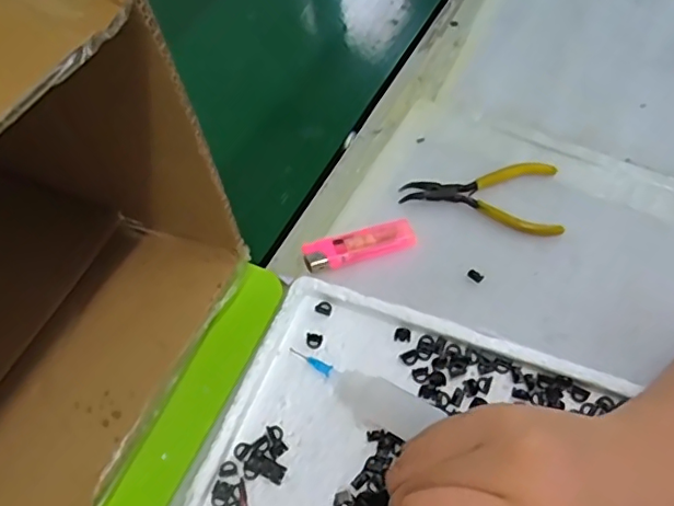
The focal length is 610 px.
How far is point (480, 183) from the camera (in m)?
0.449
